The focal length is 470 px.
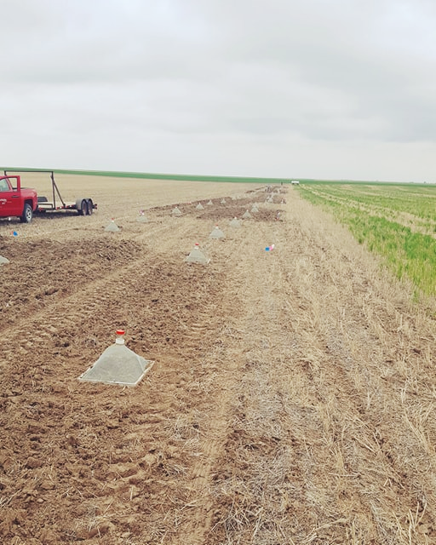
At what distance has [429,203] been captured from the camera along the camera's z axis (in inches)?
1624

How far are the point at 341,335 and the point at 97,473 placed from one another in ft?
12.8

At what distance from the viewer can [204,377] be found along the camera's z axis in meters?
4.87

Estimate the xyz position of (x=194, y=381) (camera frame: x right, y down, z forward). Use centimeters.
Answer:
(-24, 112, 477)

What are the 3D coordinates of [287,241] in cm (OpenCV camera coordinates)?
(220, -99, 1479)

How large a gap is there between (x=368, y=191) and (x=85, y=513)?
76.6m

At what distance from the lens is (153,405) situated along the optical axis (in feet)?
14.0

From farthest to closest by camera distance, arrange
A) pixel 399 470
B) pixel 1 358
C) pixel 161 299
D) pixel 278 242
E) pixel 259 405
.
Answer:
pixel 278 242
pixel 161 299
pixel 1 358
pixel 259 405
pixel 399 470

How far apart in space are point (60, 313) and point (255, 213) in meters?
17.8

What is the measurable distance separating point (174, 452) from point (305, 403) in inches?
54.0

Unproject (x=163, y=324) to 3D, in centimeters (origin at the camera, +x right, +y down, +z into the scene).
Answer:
(-77, 74, 656)

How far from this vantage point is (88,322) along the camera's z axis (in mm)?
6457

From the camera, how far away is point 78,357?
5324mm

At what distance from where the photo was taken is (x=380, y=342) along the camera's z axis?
236 inches

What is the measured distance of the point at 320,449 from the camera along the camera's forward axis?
3.58 metres

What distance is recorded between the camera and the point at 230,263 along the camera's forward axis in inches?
435

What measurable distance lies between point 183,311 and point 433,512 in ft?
15.6

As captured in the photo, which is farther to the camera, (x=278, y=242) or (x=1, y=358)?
(x=278, y=242)

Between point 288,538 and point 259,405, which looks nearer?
point 288,538

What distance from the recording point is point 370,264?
11062 mm

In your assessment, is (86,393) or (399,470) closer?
(399,470)

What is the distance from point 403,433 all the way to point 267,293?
460cm

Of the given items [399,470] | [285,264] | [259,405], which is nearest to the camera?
[399,470]
